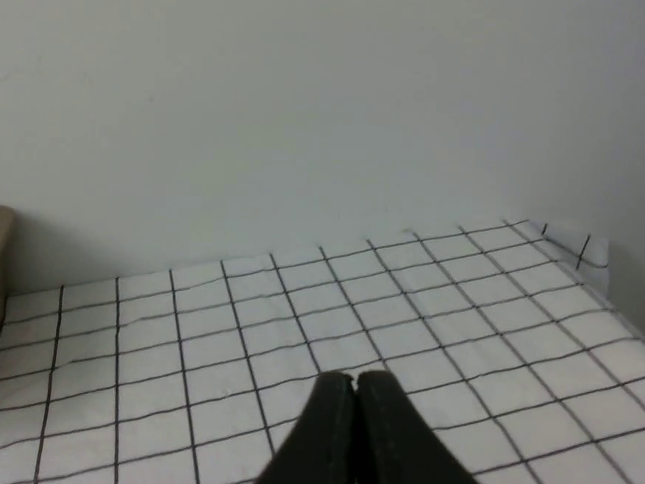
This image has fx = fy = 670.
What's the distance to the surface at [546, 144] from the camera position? 65.7cm
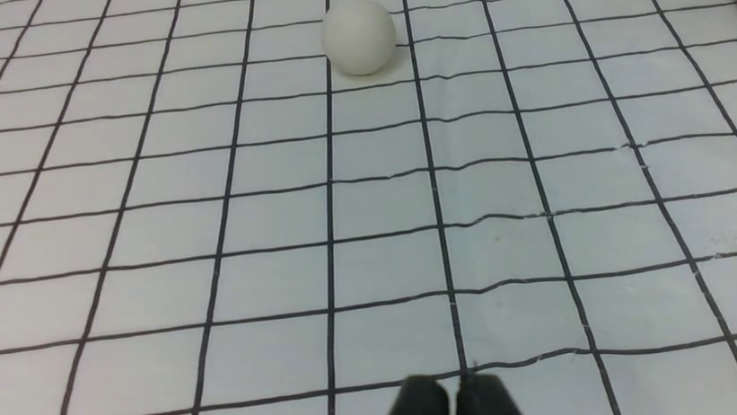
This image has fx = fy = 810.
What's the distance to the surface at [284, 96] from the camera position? 43.4cm
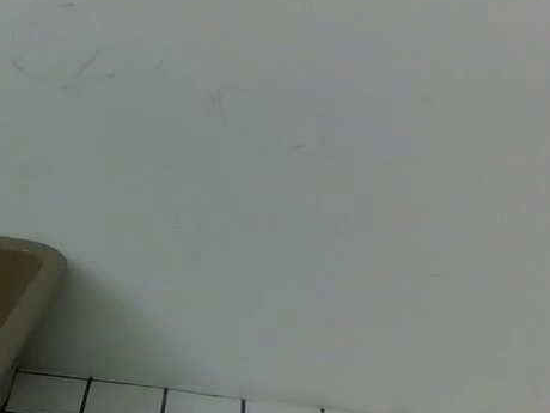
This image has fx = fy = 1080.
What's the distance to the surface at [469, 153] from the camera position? 60.6cm
